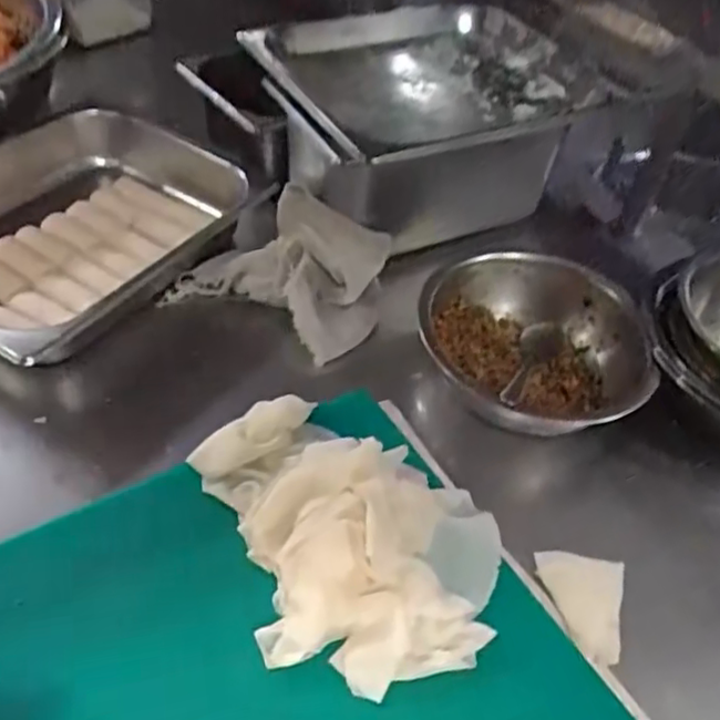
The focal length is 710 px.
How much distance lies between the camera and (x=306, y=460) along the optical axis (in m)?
0.520

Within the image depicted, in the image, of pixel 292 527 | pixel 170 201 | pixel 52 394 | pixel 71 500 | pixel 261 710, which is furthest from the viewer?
pixel 170 201

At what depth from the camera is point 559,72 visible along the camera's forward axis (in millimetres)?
749

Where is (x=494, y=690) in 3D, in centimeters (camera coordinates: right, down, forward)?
(8.5, 20.8, 44.8)

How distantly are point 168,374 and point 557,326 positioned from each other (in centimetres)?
37.3

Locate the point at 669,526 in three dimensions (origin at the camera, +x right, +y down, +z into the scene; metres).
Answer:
(0.283, 0.152, 0.646)

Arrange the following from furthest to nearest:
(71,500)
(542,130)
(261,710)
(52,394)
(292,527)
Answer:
1. (542,130)
2. (52,394)
3. (71,500)
4. (292,527)
5. (261,710)

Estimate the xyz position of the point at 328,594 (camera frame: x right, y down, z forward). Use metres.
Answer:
(-0.021, 0.153, 0.465)

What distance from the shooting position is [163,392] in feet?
2.032

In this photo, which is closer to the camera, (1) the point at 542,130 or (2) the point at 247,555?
(2) the point at 247,555

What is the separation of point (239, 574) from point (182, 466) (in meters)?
0.095

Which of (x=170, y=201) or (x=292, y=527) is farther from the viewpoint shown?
(x=170, y=201)

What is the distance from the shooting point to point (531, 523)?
2.250 feet

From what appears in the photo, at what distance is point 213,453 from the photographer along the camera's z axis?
1.764 feet

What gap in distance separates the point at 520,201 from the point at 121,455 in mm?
485

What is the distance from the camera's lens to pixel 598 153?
107.8cm

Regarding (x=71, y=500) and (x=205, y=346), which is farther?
(x=205, y=346)

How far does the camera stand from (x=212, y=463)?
21.04 inches

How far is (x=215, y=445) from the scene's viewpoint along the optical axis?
0.540m

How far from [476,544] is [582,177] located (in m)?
0.769

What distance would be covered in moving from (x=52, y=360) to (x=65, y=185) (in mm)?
247

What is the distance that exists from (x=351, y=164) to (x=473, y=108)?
0.178 meters

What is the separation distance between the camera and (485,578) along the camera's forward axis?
0.492m
